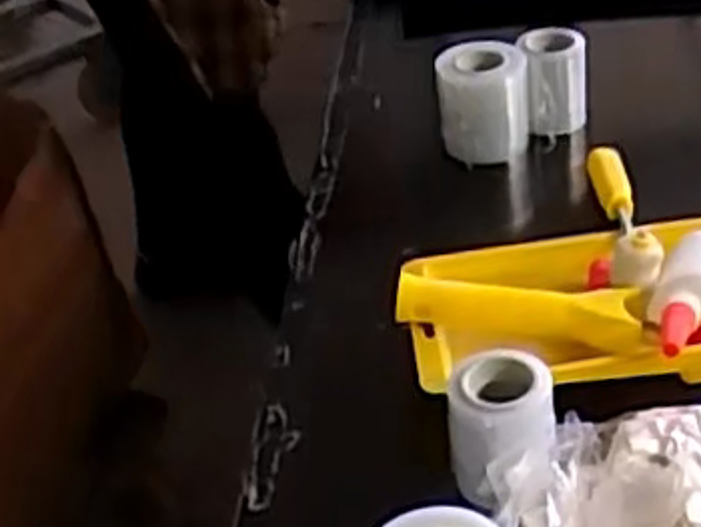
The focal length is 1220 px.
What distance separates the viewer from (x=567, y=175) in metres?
0.885

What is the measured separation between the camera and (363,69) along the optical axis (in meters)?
1.164

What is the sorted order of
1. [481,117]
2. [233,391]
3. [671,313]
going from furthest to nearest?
[233,391]
[481,117]
[671,313]

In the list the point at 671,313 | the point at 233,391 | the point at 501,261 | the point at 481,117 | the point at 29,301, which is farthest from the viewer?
the point at 233,391

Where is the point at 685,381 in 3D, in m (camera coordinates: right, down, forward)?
(0.182, 0.064, 0.651)

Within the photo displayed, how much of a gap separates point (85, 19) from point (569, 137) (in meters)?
2.143

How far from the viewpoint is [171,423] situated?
6.532ft

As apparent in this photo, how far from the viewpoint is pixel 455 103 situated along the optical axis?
87.0 centimetres

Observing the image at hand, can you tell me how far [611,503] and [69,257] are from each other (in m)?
1.067

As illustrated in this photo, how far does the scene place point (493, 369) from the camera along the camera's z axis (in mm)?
602

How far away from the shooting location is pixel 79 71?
9.330 feet

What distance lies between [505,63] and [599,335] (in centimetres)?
27.8

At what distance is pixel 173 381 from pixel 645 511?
4.941 ft

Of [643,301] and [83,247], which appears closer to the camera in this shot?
[643,301]

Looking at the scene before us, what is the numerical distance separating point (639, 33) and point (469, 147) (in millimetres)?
316

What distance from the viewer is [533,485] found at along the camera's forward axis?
0.567 m

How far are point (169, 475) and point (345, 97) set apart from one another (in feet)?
3.695

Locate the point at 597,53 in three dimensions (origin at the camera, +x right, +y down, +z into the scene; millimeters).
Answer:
(230, -196, 1123)

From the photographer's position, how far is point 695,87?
3.732 ft

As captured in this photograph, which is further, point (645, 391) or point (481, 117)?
point (481, 117)

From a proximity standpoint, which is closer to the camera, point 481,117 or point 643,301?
point 643,301

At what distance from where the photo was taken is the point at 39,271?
1.485 meters

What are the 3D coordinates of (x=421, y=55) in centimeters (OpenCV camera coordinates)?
(6.7, -19.7, 115.4)
